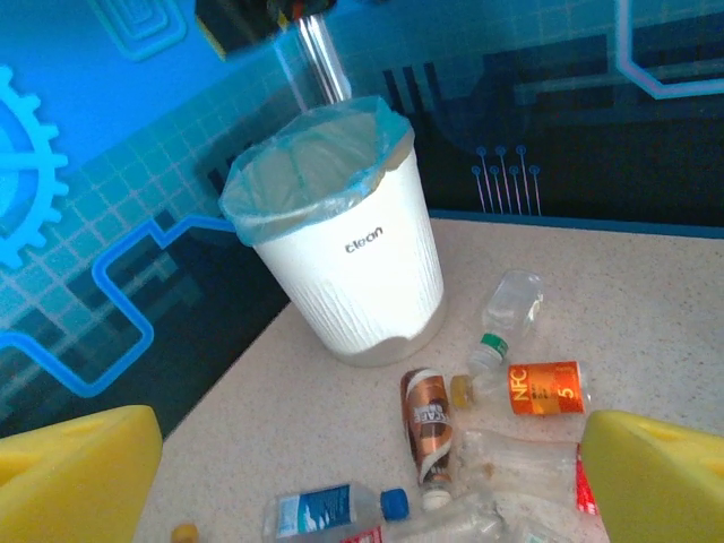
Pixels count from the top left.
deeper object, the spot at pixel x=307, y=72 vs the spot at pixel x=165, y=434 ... spot at pixel x=307, y=72
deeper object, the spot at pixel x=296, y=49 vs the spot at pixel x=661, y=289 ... spot at pixel x=296, y=49
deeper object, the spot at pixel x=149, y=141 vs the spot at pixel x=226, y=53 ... spot at pixel x=149, y=141
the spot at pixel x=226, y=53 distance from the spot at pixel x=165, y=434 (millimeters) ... 614
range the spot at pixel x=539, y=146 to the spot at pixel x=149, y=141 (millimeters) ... 611
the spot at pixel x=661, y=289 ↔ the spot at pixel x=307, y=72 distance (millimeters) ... 693
